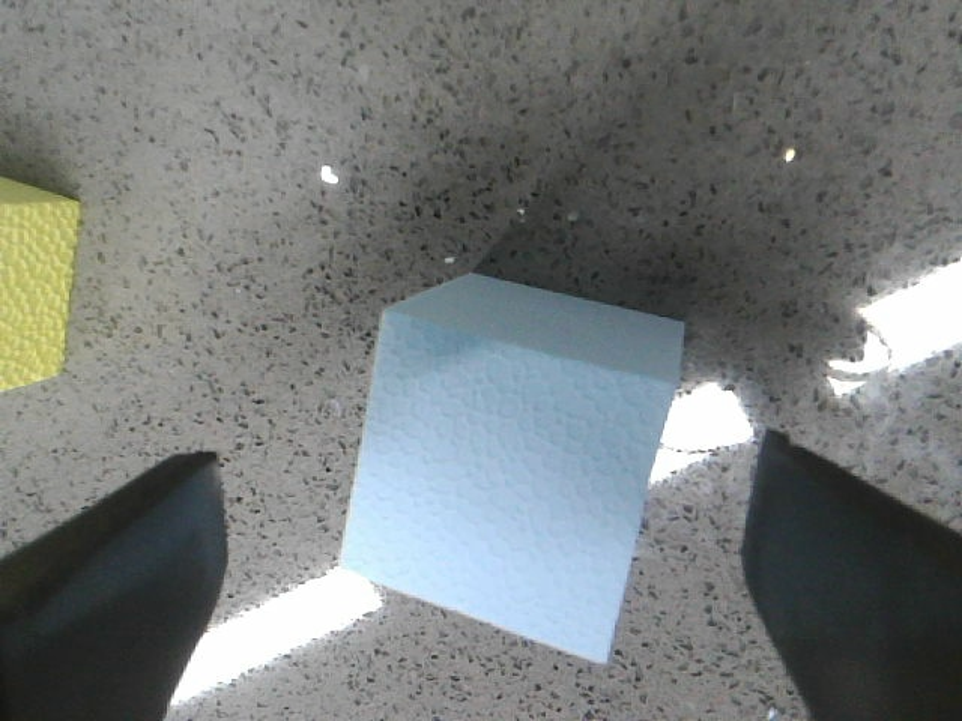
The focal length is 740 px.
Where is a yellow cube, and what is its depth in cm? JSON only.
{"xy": [38, 218], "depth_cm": 22.2}
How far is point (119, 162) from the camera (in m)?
0.230
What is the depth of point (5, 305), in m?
0.220
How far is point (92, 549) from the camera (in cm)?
7.1
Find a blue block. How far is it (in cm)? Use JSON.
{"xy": [519, 401], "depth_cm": 14.2}
